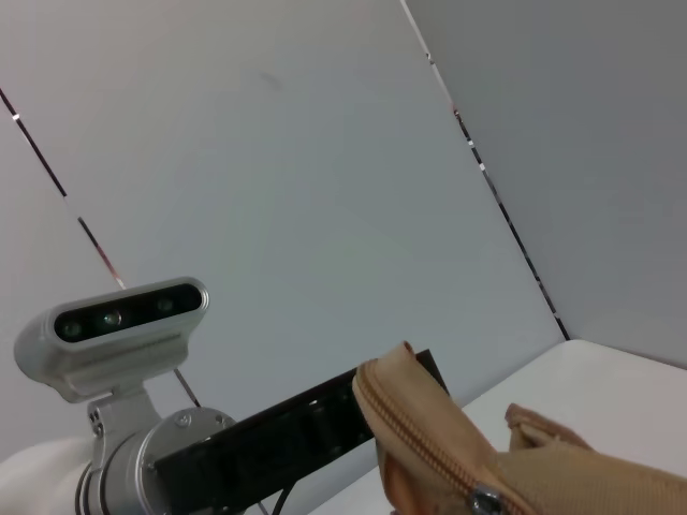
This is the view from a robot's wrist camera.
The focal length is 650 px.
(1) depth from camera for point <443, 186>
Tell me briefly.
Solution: It's roughly 73.5 cm from the lens.
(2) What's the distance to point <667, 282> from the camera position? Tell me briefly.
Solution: Somewhere near 56.1 cm.
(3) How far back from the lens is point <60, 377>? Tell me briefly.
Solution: It's about 27.4 cm away.
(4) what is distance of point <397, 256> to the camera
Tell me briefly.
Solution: It's 72.8 cm away.
